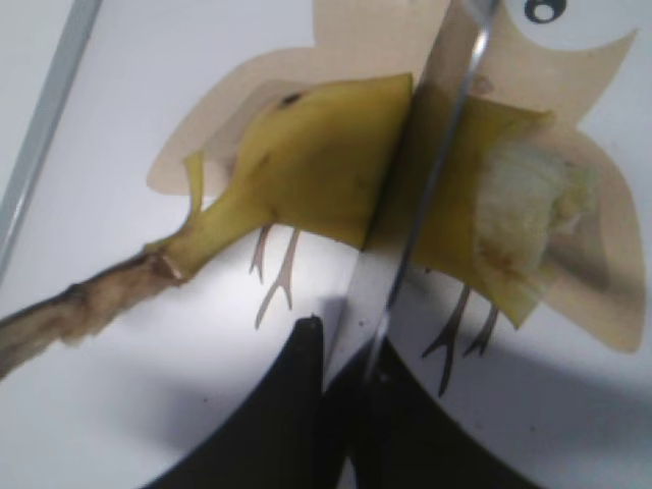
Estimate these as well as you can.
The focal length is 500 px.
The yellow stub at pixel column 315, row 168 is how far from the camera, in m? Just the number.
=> 0.116
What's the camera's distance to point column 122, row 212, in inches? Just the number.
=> 4.9
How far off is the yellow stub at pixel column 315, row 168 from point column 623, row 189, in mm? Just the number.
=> 73
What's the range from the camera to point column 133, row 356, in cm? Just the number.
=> 12.5
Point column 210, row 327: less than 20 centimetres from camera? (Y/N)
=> Y
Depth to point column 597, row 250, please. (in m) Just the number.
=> 0.120
